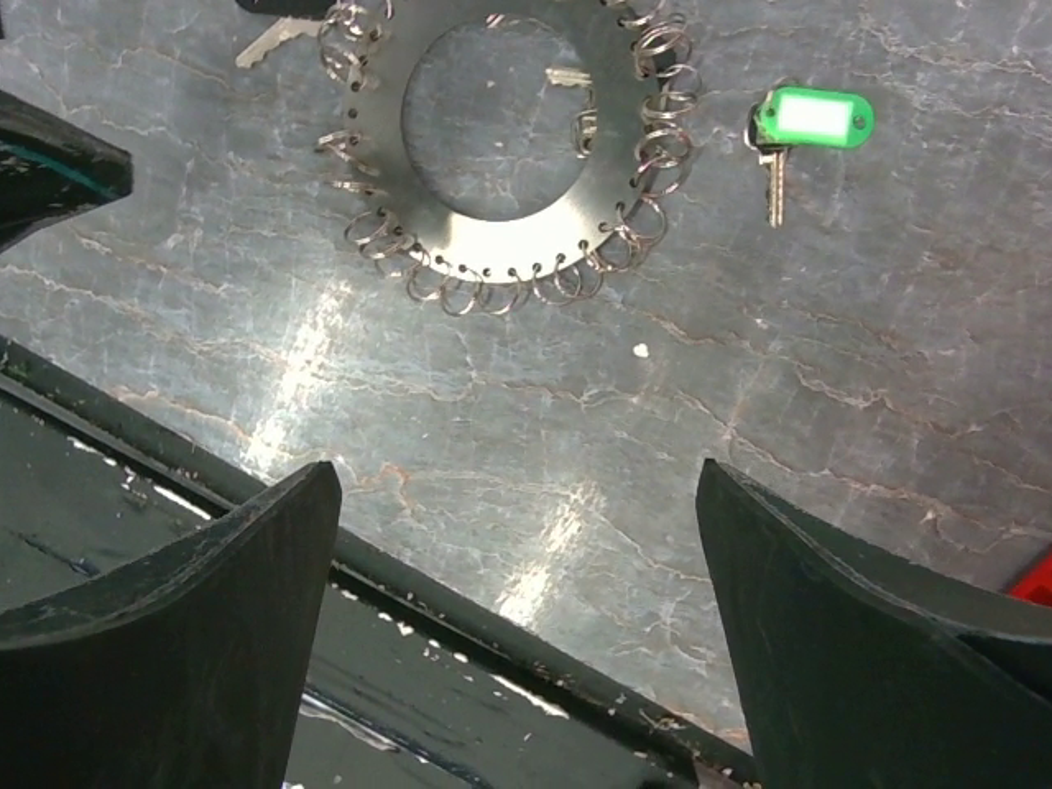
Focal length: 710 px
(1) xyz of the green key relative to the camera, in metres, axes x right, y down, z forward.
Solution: (0.119, -0.119, 0.298)
